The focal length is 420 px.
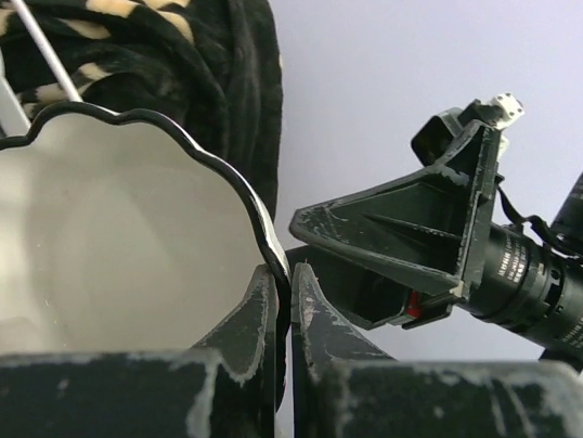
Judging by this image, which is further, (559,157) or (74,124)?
(559,157)

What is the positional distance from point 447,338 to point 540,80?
1.230ft

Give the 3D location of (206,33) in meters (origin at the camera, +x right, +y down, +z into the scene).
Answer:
(-0.080, -0.174, 0.394)

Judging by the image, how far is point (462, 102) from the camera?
577mm

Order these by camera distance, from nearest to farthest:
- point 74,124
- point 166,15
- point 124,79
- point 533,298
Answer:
point 74,124
point 533,298
point 124,79
point 166,15

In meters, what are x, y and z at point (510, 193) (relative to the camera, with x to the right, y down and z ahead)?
(0.299, -0.035, 0.571)

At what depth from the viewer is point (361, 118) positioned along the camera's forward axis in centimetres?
59.7

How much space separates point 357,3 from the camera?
1.928 ft

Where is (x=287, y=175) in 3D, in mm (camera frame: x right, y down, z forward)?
(-6, -64, 615)

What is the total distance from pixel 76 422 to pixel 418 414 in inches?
0.99

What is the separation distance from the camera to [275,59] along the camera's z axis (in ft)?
1.592

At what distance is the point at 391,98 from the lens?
590 mm

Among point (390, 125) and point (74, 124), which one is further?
point (390, 125)

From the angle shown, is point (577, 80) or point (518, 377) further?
point (577, 80)

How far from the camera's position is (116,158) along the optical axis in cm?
15.8

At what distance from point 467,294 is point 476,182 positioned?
0.057 metres

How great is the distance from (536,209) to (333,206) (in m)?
0.477

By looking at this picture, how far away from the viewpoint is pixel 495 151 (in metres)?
0.226

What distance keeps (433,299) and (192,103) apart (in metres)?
0.285

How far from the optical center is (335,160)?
605mm

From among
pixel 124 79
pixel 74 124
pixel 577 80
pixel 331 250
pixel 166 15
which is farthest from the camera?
pixel 577 80

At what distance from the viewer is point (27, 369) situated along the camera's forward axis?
0.033 metres

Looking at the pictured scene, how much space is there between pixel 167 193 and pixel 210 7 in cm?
33.0
